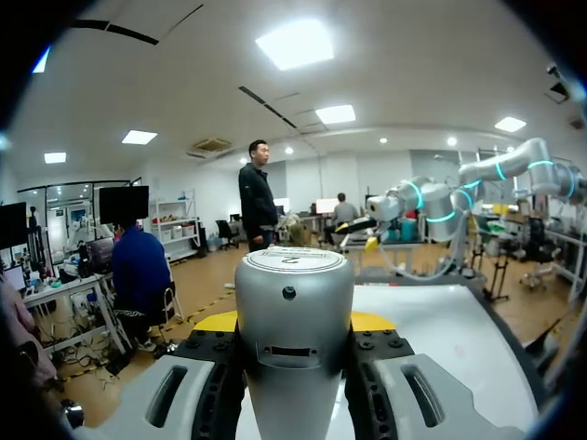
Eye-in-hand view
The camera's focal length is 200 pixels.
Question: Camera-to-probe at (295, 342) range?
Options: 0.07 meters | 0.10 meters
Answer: 0.07 meters

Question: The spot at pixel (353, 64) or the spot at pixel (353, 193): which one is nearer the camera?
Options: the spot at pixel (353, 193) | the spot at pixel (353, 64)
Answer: the spot at pixel (353, 64)

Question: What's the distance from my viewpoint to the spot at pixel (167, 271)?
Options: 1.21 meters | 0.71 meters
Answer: 1.21 meters

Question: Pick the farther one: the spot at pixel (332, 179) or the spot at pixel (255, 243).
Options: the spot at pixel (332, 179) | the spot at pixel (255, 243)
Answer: the spot at pixel (332, 179)

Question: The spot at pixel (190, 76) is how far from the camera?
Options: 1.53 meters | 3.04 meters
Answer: 1.53 meters

